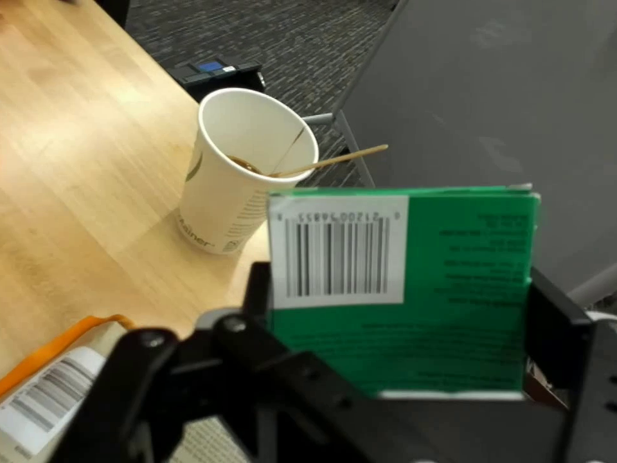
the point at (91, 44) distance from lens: 47.0 cm.
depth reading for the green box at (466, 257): 14.8 cm.
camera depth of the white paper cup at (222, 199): 32.0 cm.
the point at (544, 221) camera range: 118.7 cm.
